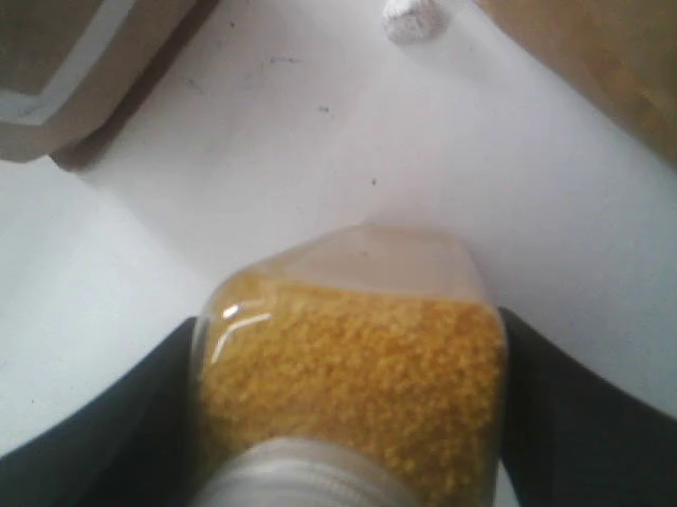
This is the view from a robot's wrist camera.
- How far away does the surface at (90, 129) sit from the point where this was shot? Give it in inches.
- 8.6 inches
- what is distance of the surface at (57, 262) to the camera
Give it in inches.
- 8.9 inches
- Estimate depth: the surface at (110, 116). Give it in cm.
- 22.0 centimeters
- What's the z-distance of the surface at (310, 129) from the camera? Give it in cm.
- 20.5 centimeters
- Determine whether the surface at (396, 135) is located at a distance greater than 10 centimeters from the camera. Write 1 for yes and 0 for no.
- 1
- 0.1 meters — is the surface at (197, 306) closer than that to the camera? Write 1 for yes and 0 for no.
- 0
